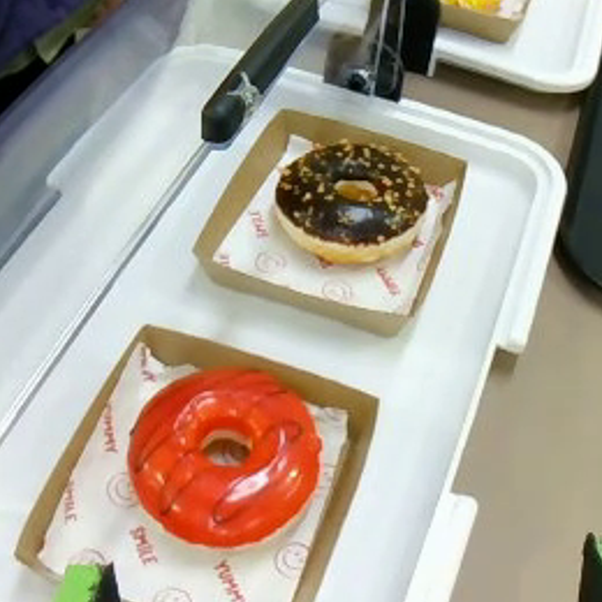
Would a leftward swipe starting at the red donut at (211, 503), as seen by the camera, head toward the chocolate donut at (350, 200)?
No.
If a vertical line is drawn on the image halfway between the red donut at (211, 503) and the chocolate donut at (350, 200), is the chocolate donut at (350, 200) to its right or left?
Right.
